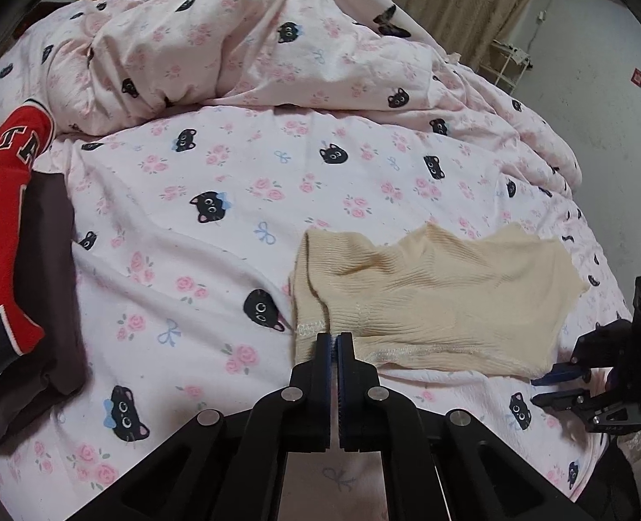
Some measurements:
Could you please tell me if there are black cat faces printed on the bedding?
Yes, there are.
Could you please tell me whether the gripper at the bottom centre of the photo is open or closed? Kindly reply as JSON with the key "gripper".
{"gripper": "closed"}
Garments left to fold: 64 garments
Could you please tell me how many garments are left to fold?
64 garments
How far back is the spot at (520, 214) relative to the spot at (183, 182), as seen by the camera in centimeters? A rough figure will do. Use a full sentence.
Relative to the camera, the spot at (520, 214) is deeper than the spot at (183, 182) by 9 cm.
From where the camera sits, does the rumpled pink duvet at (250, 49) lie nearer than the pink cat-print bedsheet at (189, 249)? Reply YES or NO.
NO
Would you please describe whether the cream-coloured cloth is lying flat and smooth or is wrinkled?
The cream-coloured cloth is wrinkled, with part of it folded over.
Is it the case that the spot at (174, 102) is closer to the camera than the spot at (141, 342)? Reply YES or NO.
NO
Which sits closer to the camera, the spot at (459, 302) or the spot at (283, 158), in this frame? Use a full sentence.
Of the spot at (459, 302) and the spot at (283, 158), nearest the camera position is the spot at (459, 302).
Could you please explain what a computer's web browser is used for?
A web browser is used to open and view websites on the internet.
